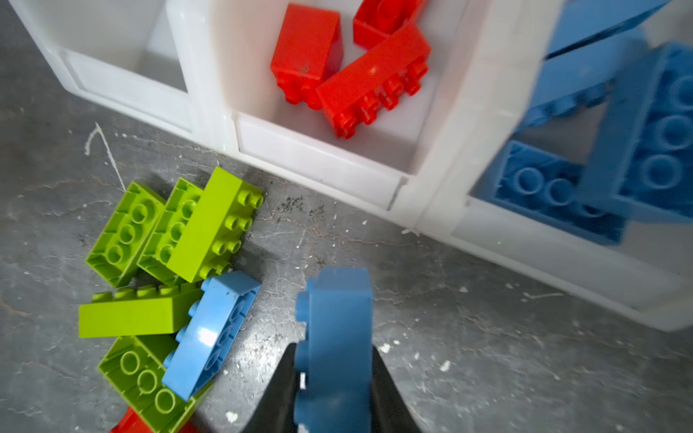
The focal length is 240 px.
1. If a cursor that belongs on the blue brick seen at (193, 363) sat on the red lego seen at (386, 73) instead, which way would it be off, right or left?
right
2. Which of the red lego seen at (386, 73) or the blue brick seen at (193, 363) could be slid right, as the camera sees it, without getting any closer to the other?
the red lego
